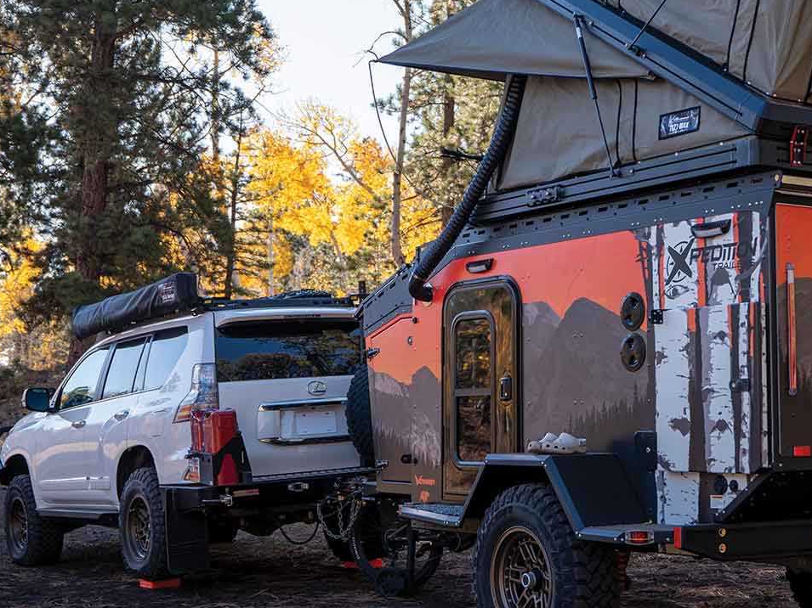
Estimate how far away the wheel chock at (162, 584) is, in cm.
927.3
